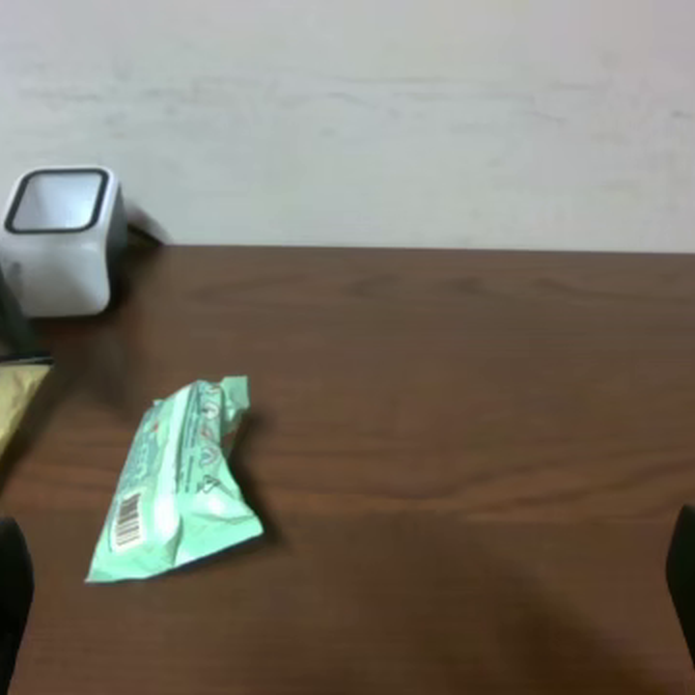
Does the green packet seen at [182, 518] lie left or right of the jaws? Left!
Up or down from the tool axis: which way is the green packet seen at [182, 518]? Down.
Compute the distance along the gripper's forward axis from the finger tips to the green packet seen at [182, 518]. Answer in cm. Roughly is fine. Approx. 15 cm.
